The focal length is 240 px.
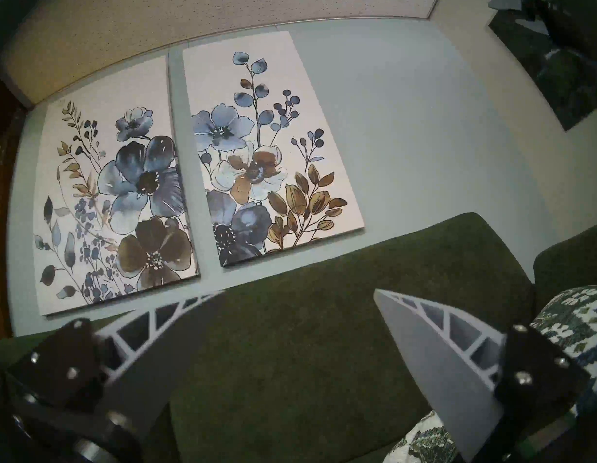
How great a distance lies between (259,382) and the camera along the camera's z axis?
45.5 cm

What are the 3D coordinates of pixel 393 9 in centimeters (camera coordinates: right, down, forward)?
(66.9, -155.8, 135.7)

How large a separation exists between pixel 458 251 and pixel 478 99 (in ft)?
4.282

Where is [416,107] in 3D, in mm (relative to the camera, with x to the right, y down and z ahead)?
(640, -670, 1196)

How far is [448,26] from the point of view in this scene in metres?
1.345

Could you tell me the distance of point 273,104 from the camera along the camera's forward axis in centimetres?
109.8

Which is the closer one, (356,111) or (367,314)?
(367,314)

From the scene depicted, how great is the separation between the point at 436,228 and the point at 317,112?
0.776m

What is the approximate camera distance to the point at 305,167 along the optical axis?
1.037 m

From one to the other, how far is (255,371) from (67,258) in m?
1.017

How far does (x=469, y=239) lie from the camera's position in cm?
63.2

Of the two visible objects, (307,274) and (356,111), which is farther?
(356,111)

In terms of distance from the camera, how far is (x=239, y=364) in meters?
0.477

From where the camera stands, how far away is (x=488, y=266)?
56.9cm

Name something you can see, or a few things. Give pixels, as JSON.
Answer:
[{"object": "cushion", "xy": [574, 321]}]

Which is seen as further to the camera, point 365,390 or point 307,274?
point 307,274

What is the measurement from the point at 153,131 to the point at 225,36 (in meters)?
0.785

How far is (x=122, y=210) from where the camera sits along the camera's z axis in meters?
0.933
